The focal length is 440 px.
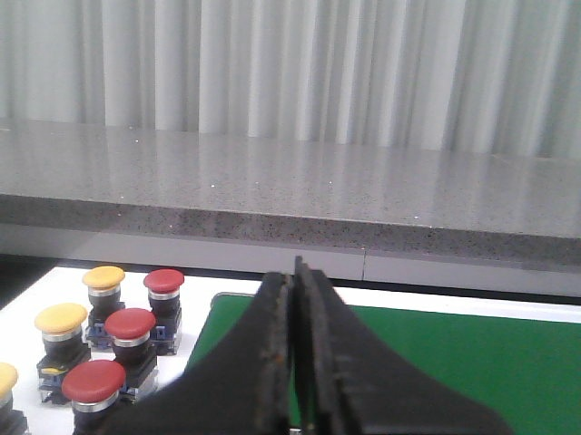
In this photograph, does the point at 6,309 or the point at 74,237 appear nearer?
the point at 6,309

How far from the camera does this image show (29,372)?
0.405 m

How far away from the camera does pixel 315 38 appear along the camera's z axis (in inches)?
40.99

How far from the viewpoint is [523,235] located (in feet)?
1.839

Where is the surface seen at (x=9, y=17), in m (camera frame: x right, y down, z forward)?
(-0.676, -0.432, 1.074)

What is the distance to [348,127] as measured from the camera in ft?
3.644

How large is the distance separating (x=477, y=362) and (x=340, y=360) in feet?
1.045

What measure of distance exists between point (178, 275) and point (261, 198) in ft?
0.718

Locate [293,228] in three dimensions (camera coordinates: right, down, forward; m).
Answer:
(0.003, 0.041, 0.577)

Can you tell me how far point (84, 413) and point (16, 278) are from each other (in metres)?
0.378

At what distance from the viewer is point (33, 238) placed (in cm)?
60.4

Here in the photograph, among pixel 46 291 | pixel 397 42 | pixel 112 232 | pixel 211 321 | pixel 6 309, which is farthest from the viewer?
pixel 397 42

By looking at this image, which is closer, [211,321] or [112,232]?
[211,321]

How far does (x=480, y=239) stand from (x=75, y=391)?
0.475m

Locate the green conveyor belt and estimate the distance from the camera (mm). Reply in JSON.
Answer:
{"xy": [454, 362], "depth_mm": 343}

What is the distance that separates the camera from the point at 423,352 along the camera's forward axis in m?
0.353

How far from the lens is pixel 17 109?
1.145 meters

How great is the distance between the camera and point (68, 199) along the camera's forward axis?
581 mm
